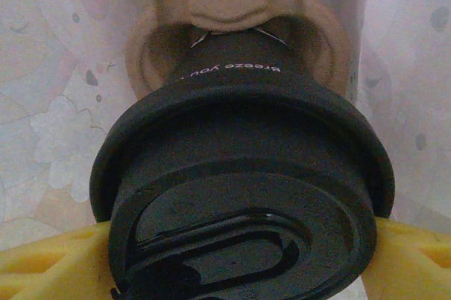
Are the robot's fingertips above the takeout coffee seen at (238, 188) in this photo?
no
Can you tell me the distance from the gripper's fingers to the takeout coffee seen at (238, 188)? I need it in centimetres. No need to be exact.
3cm
